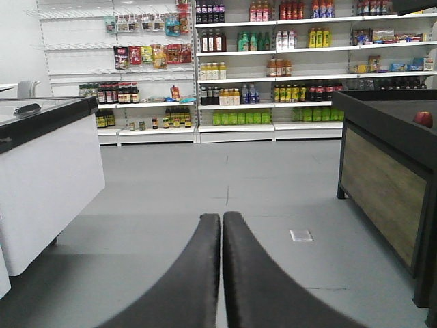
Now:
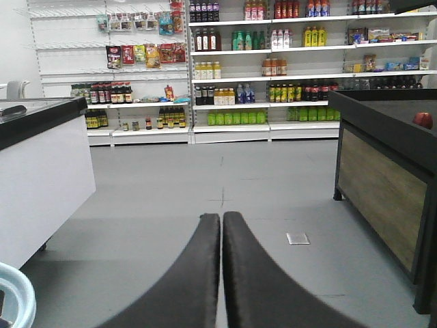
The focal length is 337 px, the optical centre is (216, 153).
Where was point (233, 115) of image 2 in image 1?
[238, 115]
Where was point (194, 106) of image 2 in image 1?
[199, 106]
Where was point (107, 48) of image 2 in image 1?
[114, 49]
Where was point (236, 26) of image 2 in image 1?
[242, 27]
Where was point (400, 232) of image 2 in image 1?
[401, 228]
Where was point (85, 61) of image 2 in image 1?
[93, 62]
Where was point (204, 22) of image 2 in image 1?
[210, 24]
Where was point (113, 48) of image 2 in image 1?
[120, 49]
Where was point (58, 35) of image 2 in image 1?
[66, 36]
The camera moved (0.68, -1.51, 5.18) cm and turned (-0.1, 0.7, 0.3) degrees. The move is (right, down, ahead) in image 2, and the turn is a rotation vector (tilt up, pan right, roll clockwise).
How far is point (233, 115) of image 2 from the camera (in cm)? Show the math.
Match in image 1: (238, 115)
Lens distortion: small
Without the rotation = (238, 115) rotated by (0.1, -0.7, -0.3) degrees = (234, 114)
Parallax in x = 234 - 233 = 1 px, too small to triangulate
Depth ≈ 407.8 cm
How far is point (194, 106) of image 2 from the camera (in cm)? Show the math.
Match in image 1: (199, 106)
Lens distortion: small
Without the rotation = (199, 106) rotated by (0.1, -0.7, -0.3) degrees = (195, 105)
Parallax in x = 195 - 194 = 1 px, too small to triangulate
Depth ≈ 397.8 cm
